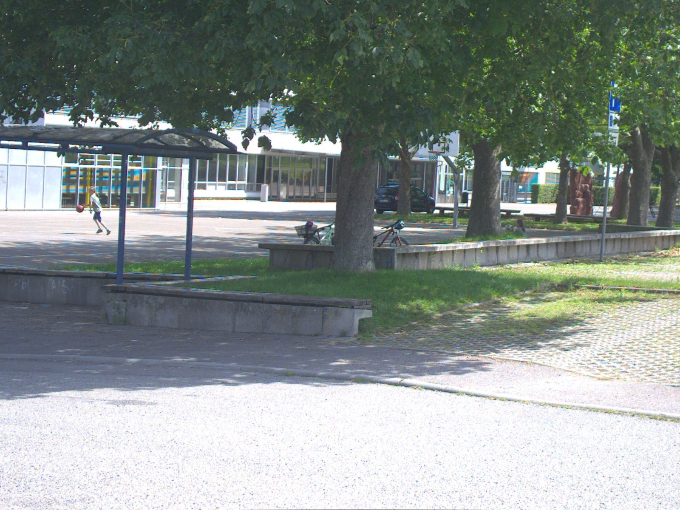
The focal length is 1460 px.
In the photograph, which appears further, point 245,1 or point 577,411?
point 245,1

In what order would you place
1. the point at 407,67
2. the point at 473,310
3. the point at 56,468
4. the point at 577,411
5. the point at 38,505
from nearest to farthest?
the point at 38,505 < the point at 56,468 < the point at 577,411 < the point at 407,67 < the point at 473,310

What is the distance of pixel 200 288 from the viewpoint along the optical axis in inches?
728

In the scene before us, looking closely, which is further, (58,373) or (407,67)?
(407,67)

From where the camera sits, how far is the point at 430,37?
14926 millimetres

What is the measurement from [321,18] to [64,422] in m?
4.82

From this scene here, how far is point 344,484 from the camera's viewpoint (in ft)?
27.7

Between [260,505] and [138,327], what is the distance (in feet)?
32.6

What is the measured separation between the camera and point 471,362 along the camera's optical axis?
564 inches

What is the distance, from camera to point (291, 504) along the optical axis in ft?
26.0

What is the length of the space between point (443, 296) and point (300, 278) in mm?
2129

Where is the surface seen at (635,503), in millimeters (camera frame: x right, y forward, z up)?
(1587, 7820, -1329)

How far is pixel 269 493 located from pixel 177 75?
7387mm

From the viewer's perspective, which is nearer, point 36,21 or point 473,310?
point 36,21

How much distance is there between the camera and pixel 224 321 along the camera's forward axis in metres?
17.0

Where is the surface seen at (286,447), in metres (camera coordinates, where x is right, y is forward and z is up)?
(-0.36, 9.78, -1.28)

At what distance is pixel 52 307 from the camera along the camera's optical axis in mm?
20812

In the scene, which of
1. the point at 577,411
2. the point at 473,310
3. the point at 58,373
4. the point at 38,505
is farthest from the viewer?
the point at 473,310

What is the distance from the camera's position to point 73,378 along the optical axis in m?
13.7

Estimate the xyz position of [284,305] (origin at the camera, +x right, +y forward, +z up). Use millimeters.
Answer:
(-639, 16620, -573)

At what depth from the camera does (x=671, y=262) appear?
27198mm

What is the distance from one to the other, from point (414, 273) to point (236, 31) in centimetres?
580

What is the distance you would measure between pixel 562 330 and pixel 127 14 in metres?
6.20
